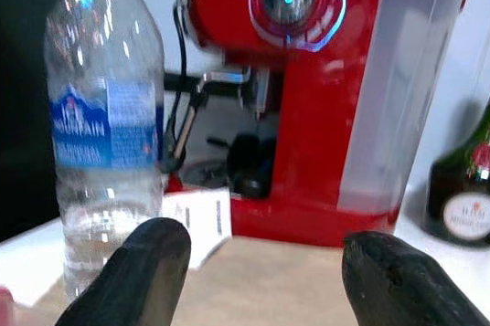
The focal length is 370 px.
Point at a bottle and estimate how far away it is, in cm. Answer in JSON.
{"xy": [103, 50], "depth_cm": 18.4}
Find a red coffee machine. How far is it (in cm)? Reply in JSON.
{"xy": [341, 62], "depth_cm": 31.9}
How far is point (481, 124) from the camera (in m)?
0.43
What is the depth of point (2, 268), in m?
0.28
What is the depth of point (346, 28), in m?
0.31
